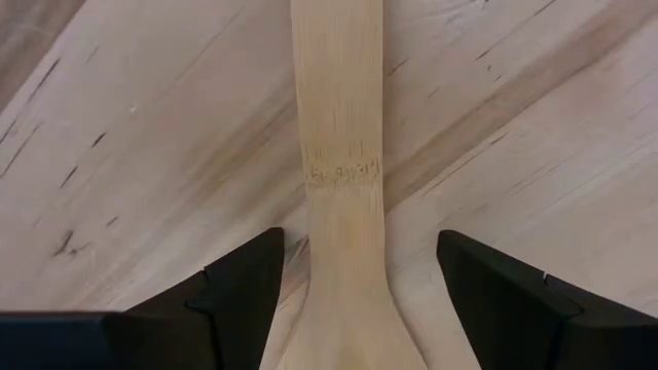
<question>Check whether the distance from the camera to the handle at column 336, row 154 is below 3.8 cm. Reply YES or NO.</question>
<answer>NO.</answer>
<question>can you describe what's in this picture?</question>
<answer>a pale wooden utensil that widens toward the bottom lies on a light wood-grain surface, with two black gripper fingers on either side of it.</answer>
<question>From this vantage point, how far off is point column 437, row 167? Answer in a sentence.</question>
<answer>Point column 437, row 167 lies at roughly 9.2 cm from the camera.</answer>
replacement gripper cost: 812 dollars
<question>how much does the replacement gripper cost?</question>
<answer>812 dollars</answer>
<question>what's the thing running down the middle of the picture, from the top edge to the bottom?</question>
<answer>it looks like a flat wooden utensil, maybe a spatula.</answer>
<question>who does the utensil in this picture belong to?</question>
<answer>can't tell from the photo</answer>
<question>For this image, determine the depth of point column 403, row 37. Answer in a sentence.</question>
<answer>Measured from the camera, point column 403, row 37 is 7.9 cm away.</answer>
<question>hey which is further back, point column 586, row 191 or point column 537, row 341
Answer in a sentence.</question>
<answer>Of point column 586, row 191 and point column 537, row 341, the one sitting further away is point column 586, row 191.</answer>
